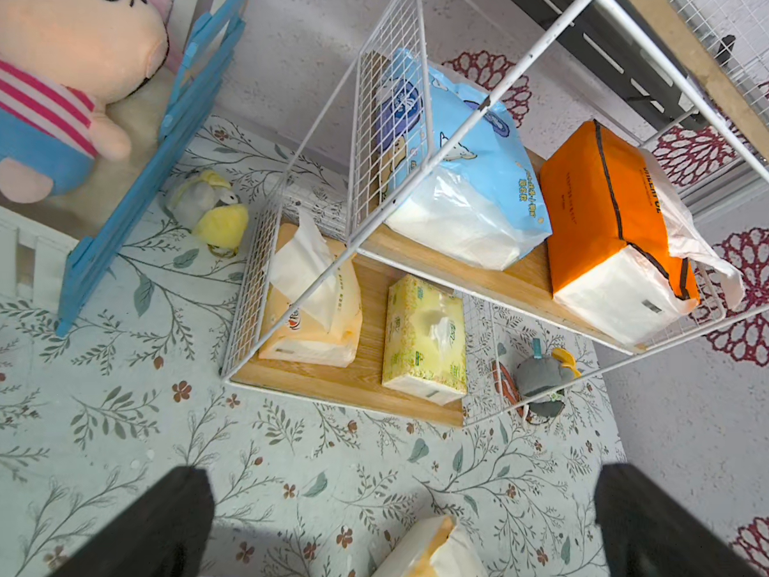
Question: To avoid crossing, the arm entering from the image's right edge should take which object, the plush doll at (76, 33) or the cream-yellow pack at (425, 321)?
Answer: the cream-yellow pack

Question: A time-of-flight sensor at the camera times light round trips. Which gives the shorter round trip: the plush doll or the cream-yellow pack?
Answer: the plush doll

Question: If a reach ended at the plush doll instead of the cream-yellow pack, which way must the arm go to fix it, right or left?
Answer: right

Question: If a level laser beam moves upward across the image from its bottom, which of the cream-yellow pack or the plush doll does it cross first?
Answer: the cream-yellow pack

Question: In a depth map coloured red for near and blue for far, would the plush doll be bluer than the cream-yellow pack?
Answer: no

